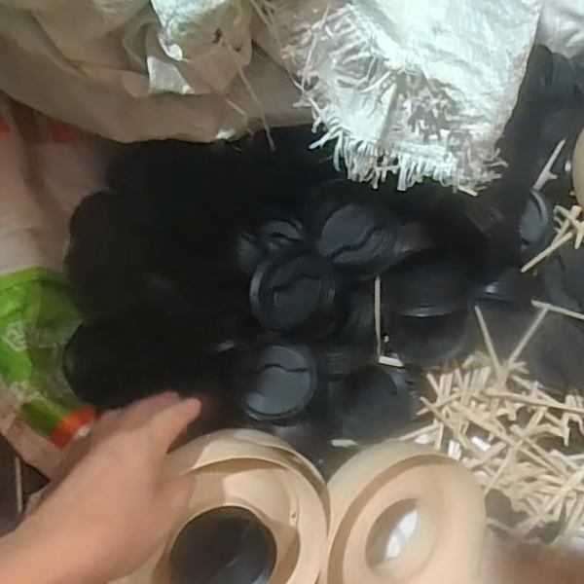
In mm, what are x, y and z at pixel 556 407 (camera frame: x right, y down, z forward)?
(242, 106, 518)

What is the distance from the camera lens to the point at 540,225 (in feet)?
1.626

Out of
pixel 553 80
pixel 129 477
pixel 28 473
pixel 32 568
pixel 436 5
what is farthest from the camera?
pixel 553 80

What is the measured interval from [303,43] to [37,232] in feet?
0.911

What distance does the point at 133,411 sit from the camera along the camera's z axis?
372mm

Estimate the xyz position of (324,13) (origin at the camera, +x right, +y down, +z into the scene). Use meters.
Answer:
(0.022, -0.185, 0.375)

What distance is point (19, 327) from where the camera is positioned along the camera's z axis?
434mm

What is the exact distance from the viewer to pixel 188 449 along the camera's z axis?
1.357ft

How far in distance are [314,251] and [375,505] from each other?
0.744ft

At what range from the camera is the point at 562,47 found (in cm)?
56.8

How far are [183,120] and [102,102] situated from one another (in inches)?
2.45

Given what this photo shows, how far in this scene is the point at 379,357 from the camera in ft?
1.737

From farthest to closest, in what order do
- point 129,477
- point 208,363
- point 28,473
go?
point 208,363 > point 28,473 > point 129,477

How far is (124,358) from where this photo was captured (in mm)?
528

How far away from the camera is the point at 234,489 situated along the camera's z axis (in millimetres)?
424

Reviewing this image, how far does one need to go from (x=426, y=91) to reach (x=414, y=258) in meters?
0.174

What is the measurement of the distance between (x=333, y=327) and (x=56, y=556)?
282 millimetres

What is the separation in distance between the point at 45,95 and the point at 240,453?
316mm

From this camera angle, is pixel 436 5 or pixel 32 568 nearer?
pixel 32 568

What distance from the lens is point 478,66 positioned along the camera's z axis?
34.8cm

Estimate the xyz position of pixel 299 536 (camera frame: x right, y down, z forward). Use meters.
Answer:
(0.006, 0.199, 0.460)

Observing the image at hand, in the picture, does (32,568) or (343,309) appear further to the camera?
(343,309)

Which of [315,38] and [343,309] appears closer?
[315,38]
